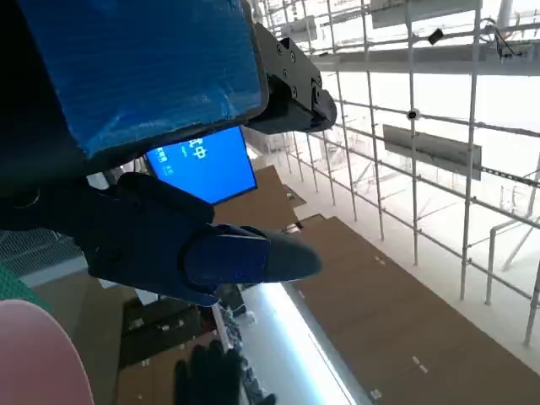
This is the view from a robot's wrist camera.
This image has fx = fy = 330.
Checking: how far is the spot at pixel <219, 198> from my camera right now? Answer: ~4.5 feet
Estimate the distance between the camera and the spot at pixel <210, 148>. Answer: ~4.2 feet
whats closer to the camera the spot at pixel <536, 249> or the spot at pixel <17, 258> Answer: the spot at pixel <17, 258>
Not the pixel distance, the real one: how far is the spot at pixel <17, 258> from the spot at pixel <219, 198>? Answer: ~3.2 feet
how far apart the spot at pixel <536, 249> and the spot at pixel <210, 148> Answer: ~8.3 feet
